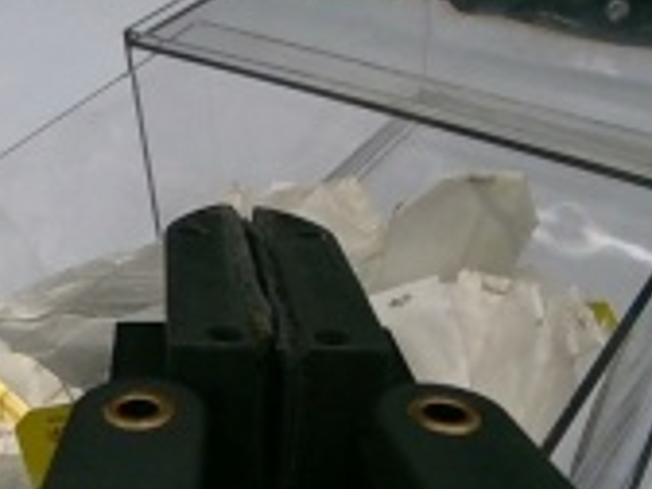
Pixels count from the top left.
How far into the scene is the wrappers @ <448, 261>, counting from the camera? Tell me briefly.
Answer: Along the camera's viewing axis, the wrappers @ <448, 261> is 20.7 cm out.
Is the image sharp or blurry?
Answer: Somewhat blurry, low resolution
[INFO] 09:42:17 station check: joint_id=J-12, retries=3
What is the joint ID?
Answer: J-12
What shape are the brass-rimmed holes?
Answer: Round
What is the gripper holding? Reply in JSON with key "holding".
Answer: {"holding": null}
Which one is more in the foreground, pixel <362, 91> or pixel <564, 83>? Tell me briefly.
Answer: Out of pixel <362, 91> and pixel <564, 83>, closest to the camera is pixel <362, 91>.
